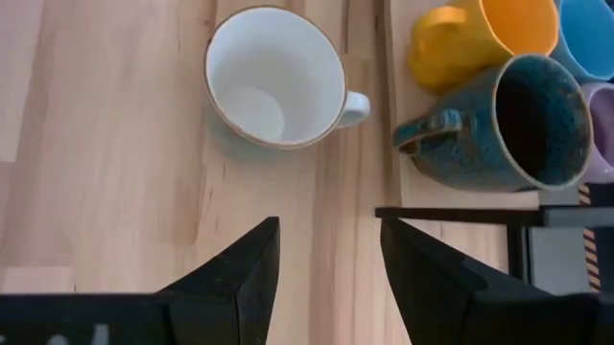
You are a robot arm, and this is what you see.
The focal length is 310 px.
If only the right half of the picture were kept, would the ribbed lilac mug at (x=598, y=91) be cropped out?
no
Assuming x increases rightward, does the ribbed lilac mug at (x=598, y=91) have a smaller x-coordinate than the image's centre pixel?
no
